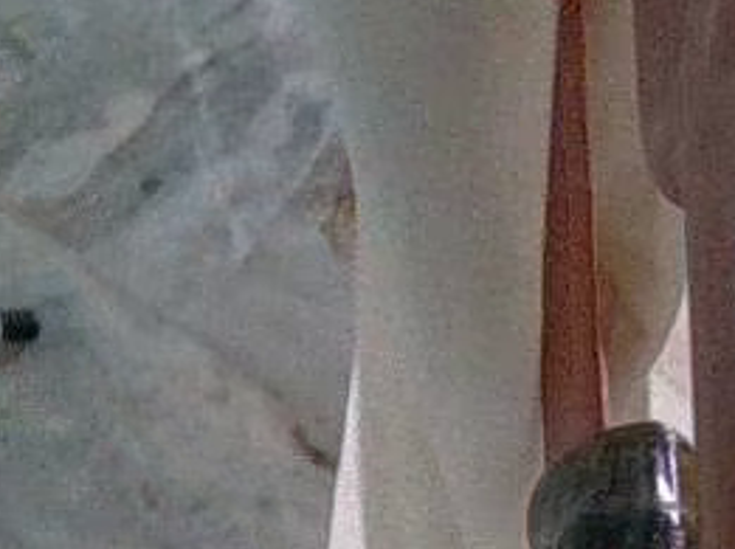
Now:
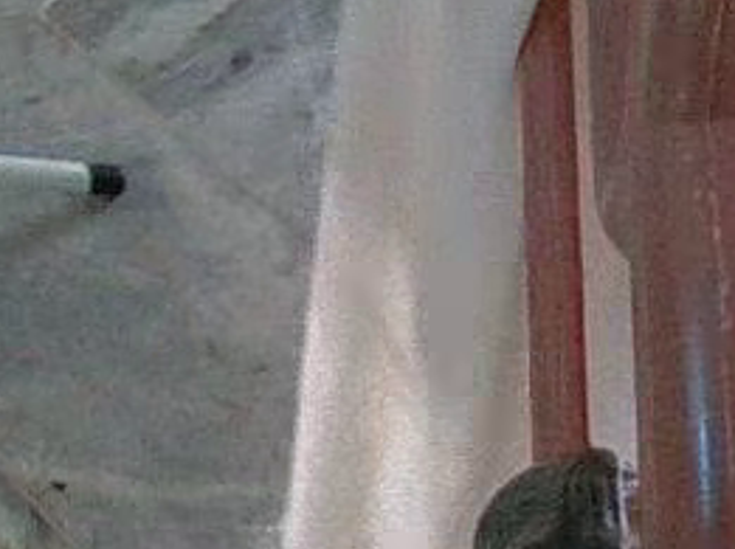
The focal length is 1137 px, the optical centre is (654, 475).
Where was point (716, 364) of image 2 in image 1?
moved
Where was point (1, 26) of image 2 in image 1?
out of view
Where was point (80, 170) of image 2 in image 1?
out of view
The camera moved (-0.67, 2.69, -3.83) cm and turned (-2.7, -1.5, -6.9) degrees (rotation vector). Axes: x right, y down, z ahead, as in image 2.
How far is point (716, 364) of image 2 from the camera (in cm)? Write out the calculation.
Match in image 1: it moved, so can't triangulate
Depth by eye: about 6.8 cm
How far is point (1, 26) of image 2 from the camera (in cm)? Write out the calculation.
Match in image 1: out of view, so can't triangulate
Depth by eye: about 102.0 cm
